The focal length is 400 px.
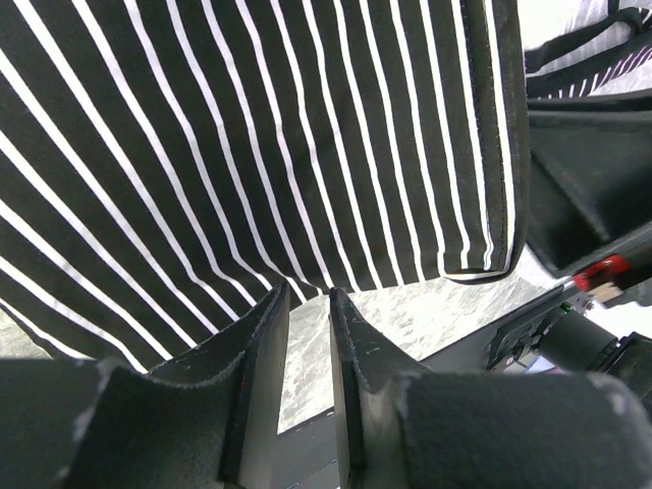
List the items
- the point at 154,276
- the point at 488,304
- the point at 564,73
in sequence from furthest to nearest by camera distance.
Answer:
the point at 488,304 → the point at 564,73 → the point at 154,276

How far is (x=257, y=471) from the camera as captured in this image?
10.1cm

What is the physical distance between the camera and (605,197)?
0.479 feet

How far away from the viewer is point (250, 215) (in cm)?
14.8

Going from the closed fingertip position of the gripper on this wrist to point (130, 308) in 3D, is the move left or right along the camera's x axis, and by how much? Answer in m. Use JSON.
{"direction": "left", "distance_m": 0.064}

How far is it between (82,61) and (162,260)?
0.066 m

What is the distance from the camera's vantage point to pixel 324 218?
158mm

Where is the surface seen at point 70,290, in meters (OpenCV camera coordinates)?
(-0.082, 0.014, 0.127)

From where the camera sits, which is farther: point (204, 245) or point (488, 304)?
point (488, 304)

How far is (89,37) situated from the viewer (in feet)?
0.317

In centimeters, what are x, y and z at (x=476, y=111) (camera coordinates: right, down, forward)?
(5.3, -4.8, 13.9)

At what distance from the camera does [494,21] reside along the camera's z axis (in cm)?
12.5

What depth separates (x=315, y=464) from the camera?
1.016ft

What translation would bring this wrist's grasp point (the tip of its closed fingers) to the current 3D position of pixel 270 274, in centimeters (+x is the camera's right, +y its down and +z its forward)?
(-1.7, -0.6, 1.9)

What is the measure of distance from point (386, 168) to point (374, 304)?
11.9 centimetres

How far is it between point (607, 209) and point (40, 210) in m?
0.189

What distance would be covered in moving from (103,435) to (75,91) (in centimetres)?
9.4

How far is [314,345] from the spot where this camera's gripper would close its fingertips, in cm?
9.6

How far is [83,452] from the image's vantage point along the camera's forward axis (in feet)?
0.118

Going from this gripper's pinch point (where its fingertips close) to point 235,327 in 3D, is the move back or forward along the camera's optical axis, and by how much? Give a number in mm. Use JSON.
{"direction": "back", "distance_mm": 49}

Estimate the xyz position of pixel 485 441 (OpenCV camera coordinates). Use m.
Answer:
(0.012, 0.015, 0.030)

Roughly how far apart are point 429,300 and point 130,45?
23.9cm

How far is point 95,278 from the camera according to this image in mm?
130

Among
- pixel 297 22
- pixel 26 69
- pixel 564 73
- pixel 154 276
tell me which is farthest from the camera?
pixel 564 73

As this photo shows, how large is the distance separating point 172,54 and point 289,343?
0.517 ft

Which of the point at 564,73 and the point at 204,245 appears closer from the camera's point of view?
the point at 204,245

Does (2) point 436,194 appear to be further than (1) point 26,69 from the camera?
Yes
